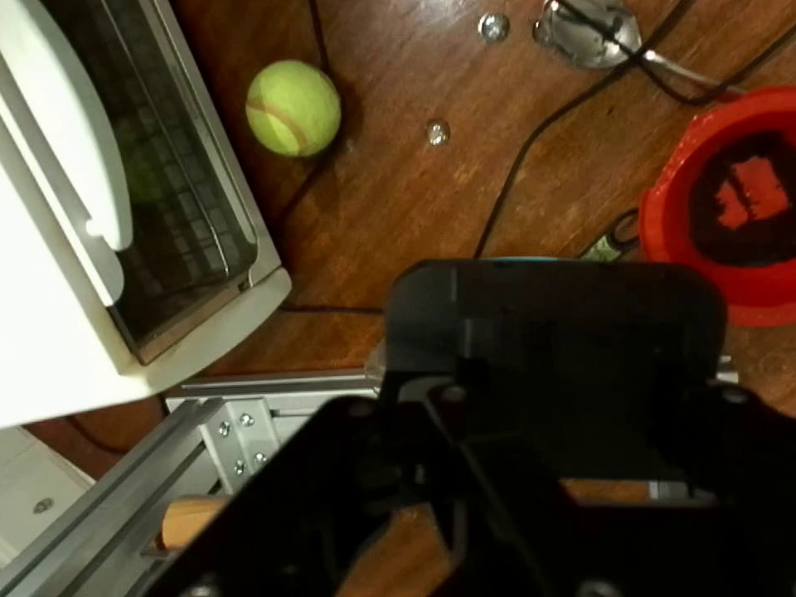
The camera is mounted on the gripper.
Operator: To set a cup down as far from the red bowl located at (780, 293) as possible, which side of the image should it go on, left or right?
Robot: Left.
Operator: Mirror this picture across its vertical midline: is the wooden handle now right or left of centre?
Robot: Right.
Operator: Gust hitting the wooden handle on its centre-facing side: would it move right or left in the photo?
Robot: Left.
